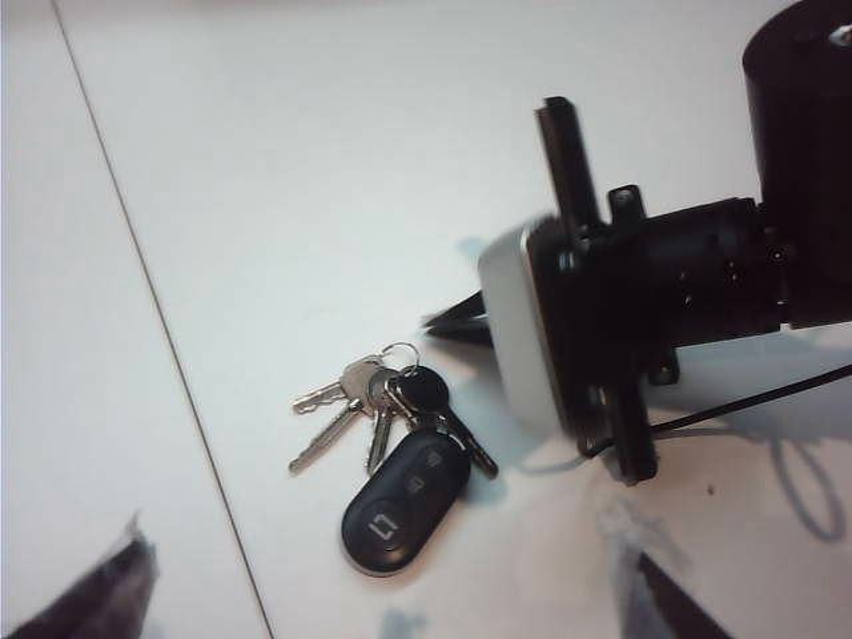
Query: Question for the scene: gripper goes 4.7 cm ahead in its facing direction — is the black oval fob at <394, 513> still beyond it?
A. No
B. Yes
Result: B
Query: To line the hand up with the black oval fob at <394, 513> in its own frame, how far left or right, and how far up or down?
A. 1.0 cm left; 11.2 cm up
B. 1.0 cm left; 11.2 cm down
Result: B
